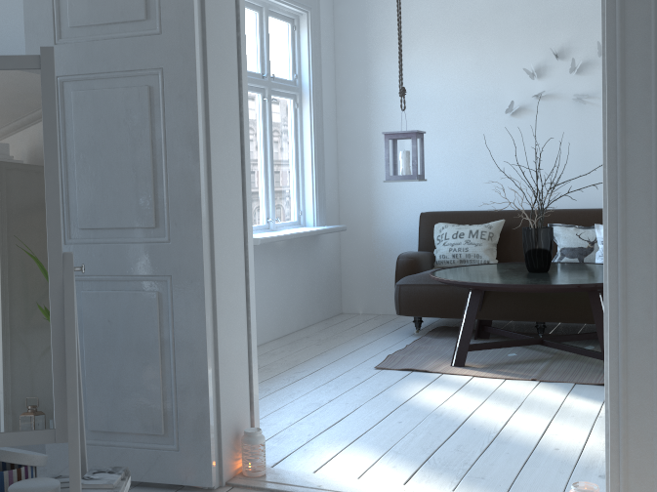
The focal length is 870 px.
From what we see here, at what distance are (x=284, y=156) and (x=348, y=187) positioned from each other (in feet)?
2.92

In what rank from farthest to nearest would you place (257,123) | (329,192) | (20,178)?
(329,192)
(257,123)
(20,178)

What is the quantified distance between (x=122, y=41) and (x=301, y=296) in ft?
12.1

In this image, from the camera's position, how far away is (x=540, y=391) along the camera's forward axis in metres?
4.40

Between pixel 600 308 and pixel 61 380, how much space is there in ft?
10.7

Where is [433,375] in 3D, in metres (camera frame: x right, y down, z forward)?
(0.58, 0.71, 4.82)

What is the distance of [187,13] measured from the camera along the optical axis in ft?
9.53

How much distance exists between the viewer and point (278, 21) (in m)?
6.28

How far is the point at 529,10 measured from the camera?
6443 mm

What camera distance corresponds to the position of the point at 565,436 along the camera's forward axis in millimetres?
3644

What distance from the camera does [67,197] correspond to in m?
3.07

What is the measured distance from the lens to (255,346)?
331 cm

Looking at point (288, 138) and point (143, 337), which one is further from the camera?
point (288, 138)

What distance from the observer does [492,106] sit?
6599 millimetres

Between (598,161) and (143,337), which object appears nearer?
(143,337)

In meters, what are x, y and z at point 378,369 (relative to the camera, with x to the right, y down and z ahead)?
(0.28, 0.71, 5.00)

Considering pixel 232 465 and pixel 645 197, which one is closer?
pixel 645 197

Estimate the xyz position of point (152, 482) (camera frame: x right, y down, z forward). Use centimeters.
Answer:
(-63, 85, 307)

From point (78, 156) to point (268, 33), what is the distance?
10.6 ft

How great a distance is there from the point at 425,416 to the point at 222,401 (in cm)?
124

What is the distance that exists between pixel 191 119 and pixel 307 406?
1.78m

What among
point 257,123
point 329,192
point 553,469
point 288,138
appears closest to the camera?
point 553,469

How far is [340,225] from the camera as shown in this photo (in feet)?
21.5
